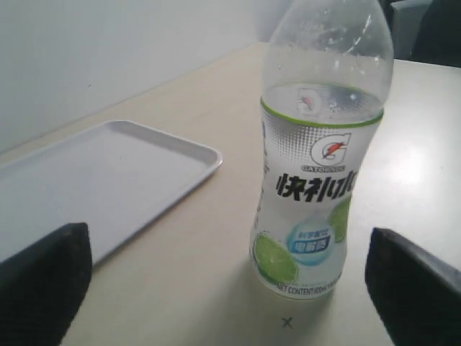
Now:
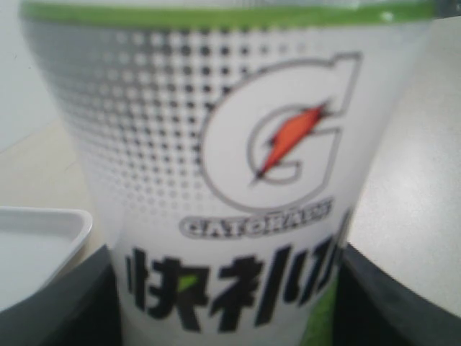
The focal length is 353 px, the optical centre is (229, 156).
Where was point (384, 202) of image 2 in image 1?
[410, 202]
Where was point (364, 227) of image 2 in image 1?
[391, 212]
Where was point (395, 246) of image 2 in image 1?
[405, 226]
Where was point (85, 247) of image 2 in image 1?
[215, 173]
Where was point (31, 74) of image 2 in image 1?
[177, 38]
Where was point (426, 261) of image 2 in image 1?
[420, 238]
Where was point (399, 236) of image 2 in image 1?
[410, 222]
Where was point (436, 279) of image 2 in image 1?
[422, 247]
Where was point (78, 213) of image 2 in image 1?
[212, 151]
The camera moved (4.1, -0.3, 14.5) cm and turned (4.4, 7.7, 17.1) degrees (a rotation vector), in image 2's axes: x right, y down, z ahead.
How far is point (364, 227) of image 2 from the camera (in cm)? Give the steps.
In image 1: (391, 212)
Lens distortion: small
With the camera's turn undone = (391, 212) rotated by (-4.4, -7.7, -17.1) degrees = (351, 195)
Shift in y = 195 − 227 = -32 px
Pixels from centre = 195 − 156 = 39 px
Depth = (focal length × move down − pixels from centre × move ahead) ÷ shift = (353 × (-0.3) − 39 × 14.5) ÷ (-32) = (-105.9 − 565.5) ÷ (-32) = -671.4 ÷ (-32) = 21.0 cm
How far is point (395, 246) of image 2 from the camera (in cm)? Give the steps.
In image 1: (405, 226)
Lens distortion: small
With the camera's turn undone = (405, 226) rotated by (-4.4, -7.7, -17.1) degrees = (367, 203)
Shift in y = 203 − 246 = -43 px
Pixels from centre = 203 − 156 = 47 px
Depth = (focal length × move down − pixels from centre × move ahead) ÷ shift = (353 × (-0.3) − 47 × 14.5) ÷ (-43) = (-105.9 − 681.5) ÷ (-43) = -787.4 ÷ (-43) = 18.3 cm
